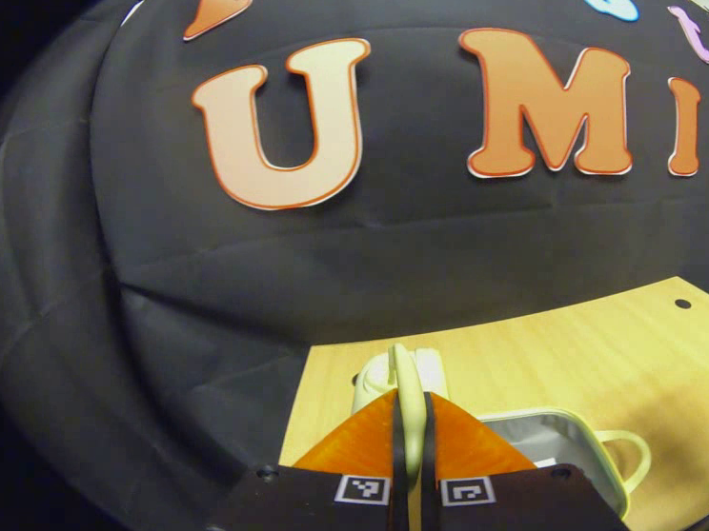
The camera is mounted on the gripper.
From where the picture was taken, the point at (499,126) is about 0.426 metres away.
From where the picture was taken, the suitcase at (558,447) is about 0.308 metres away.
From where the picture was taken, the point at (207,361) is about 0.683 metres away.
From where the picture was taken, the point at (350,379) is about 0.622 metres away.
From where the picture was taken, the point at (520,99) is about 0.391 metres away.
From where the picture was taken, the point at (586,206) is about 0.484 metres away.
